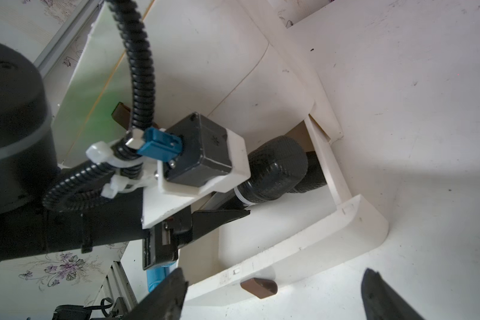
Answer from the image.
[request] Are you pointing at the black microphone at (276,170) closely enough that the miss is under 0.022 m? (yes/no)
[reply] yes
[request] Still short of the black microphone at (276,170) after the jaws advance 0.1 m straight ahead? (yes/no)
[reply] no
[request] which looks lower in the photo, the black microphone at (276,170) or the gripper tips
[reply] the gripper tips
